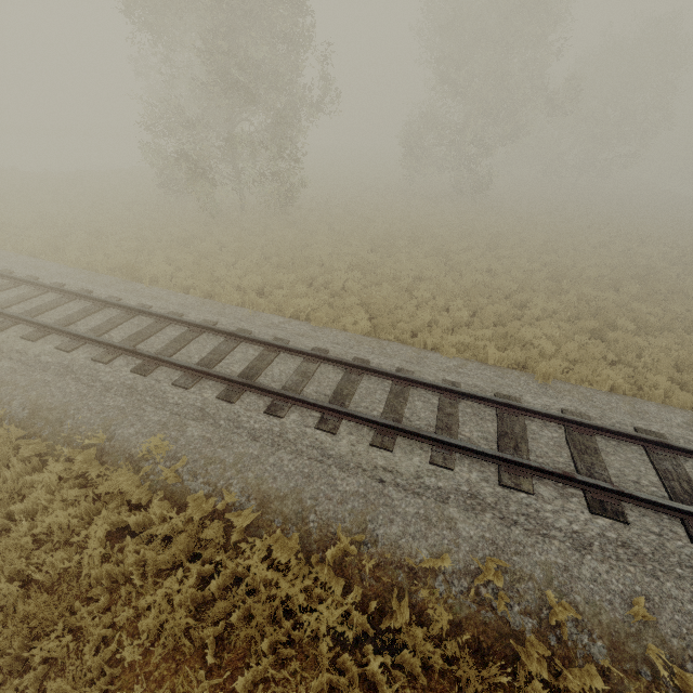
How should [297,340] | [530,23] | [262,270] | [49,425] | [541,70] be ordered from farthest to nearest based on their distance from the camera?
[541,70], [530,23], [262,270], [297,340], [49,425]

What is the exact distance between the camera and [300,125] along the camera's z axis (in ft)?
61.7

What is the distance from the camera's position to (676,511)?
218 inches

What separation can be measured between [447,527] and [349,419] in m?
2.47

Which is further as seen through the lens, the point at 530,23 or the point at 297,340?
the point at 530,23

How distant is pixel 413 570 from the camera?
4.91 meters

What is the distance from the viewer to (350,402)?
7.18 meters

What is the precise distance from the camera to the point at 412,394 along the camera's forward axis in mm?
7574

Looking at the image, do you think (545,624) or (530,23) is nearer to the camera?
(545,624)

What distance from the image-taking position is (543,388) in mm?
8344

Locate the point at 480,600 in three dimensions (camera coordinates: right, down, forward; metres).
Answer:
(1.81, 3.44, 4.70)

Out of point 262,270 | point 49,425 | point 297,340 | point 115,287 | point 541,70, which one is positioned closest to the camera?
point 49,425

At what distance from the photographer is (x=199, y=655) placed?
429cm

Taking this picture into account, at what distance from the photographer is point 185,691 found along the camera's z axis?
402 centimetres

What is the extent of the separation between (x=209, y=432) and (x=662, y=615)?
7.23 metres

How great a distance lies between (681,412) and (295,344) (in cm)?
929

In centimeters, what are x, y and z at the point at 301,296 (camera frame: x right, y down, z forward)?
(-159, -178, 1224)

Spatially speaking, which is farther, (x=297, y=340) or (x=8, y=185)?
(x=8, y=185)

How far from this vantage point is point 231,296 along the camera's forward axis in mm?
11125

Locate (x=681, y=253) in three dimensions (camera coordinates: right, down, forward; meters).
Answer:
(17.79, -4.91, 18.39)

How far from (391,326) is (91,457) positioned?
25.1 ft

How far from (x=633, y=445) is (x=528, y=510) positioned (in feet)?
10.2
